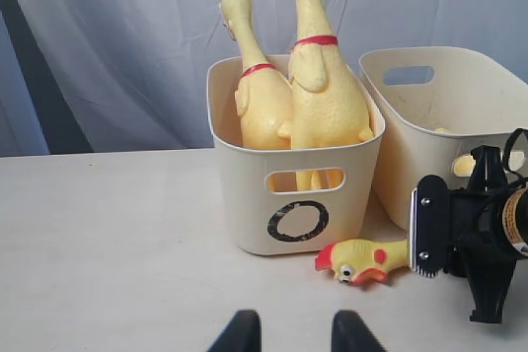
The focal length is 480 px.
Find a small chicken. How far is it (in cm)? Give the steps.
Position in the image: (356, 260)
Edges: (361, 240), (361, 284)
Size in pixels = 284 - 240 = 44 px
Actual size ~ 4.6 cm
Distance from the camera = focal length * actual size / size in pixels = 480 * 4.6 / 44 = 50.2 cm
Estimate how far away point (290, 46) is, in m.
0.80
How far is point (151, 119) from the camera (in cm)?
96.6
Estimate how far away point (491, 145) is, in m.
0.49
